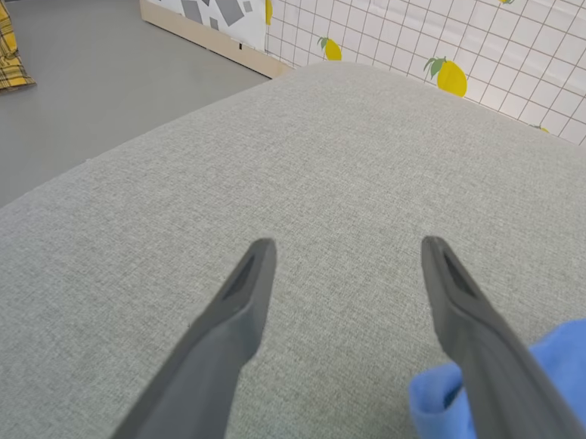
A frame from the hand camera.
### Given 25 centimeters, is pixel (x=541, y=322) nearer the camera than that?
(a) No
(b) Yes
(b)

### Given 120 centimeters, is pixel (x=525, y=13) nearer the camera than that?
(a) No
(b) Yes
(b)

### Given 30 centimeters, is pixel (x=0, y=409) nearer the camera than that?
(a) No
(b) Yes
(b)

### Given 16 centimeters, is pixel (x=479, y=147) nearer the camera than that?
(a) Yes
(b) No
(b)

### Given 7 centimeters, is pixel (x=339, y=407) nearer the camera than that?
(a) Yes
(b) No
(b)

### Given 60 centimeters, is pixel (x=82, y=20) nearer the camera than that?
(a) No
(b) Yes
(a)

